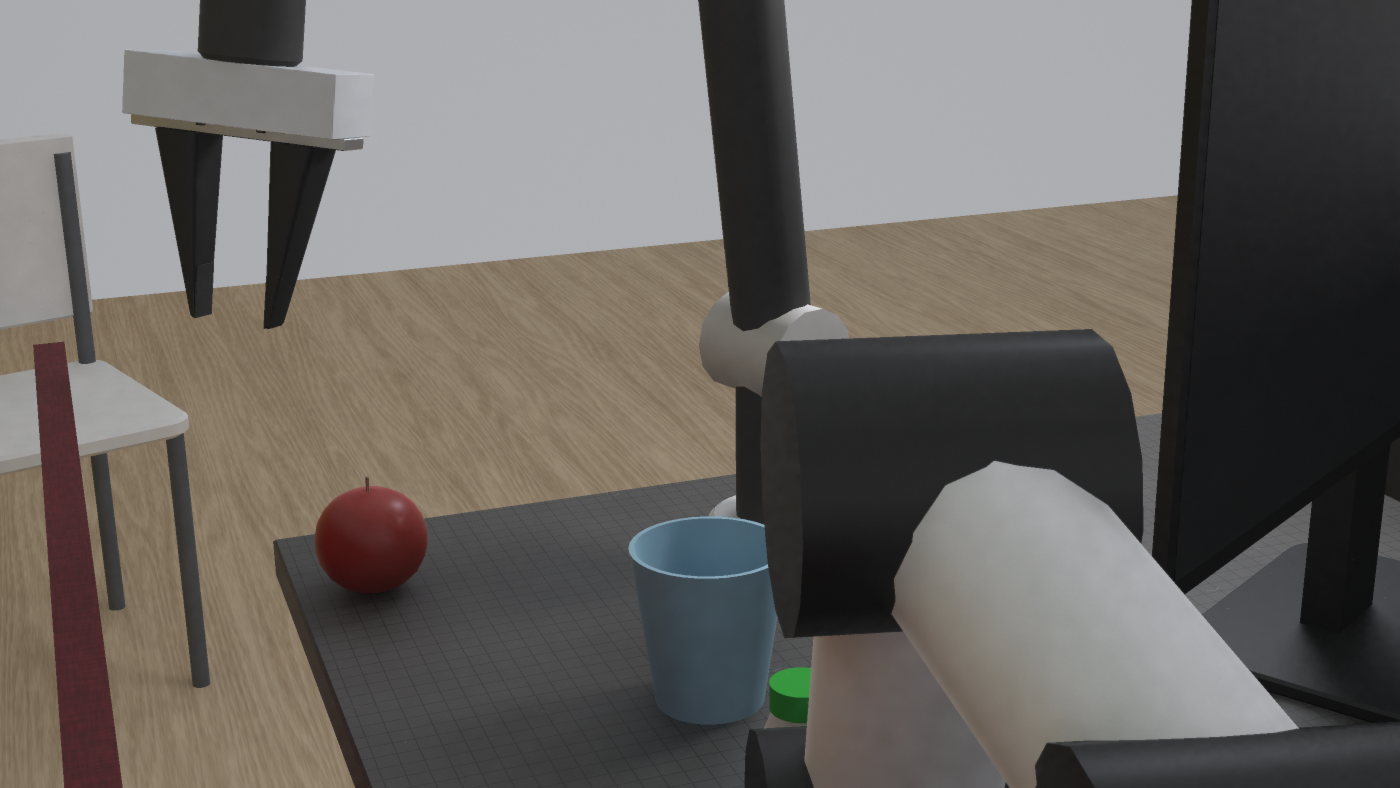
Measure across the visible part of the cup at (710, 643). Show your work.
Actual span ≈ 12.3 cm
Opposite edges: (693, 517), (722, 723)
Apparent span = √((722 - 693)² + (723 - 517)²) = 208 px
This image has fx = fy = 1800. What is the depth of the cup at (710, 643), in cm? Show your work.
Distance = focal length × actual span / apparent span = 1800 × 12.3 / 208 = 106.4 cm
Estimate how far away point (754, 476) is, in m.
1.206
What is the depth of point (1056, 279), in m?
5.371
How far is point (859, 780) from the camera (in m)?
0.659
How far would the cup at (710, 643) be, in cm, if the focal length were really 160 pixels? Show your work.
Distance = focal length × actual span / apparent span = 160 × 12.3 / 208 = 9.5 cm
